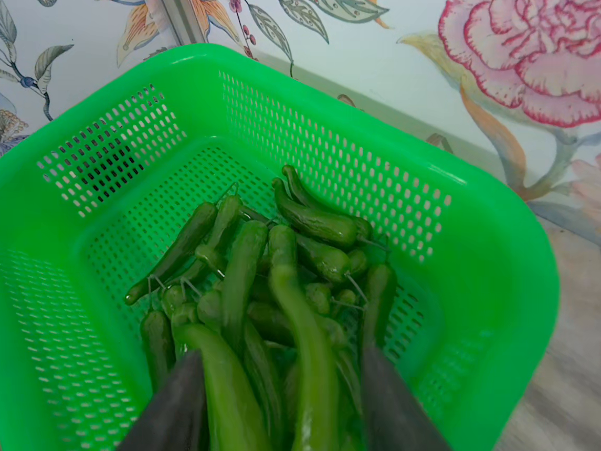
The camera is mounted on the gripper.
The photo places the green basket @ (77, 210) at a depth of fourteen inches.
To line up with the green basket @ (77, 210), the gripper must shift left.
